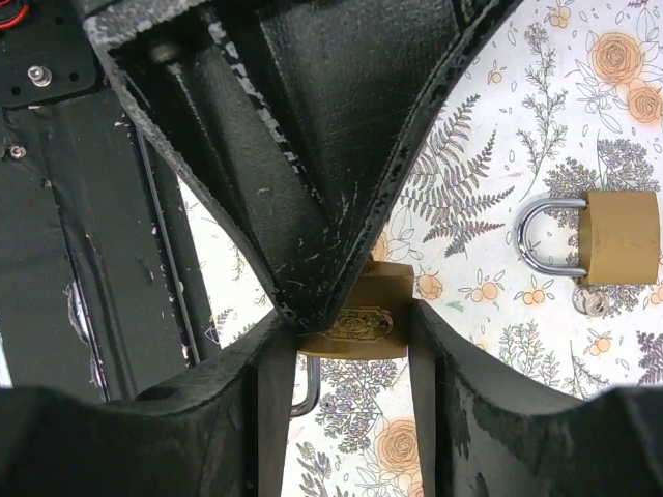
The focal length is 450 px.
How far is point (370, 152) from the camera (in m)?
0.090
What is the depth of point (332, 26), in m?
0.080
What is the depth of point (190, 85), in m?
0.090
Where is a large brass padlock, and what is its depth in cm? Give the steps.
Position in the image: (620, 227)
Opposite edges: (517, 238), (660, 238)
Size in the image = 660 − 517 = 143 px
Actual size ≈ 9.9 cm
Distance from the camera = focal length × actual size / size in the image = 450 × 9.9 / 143 = 31.2 cm
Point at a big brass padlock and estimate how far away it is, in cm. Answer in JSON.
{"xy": [367, 335], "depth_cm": 14.0}
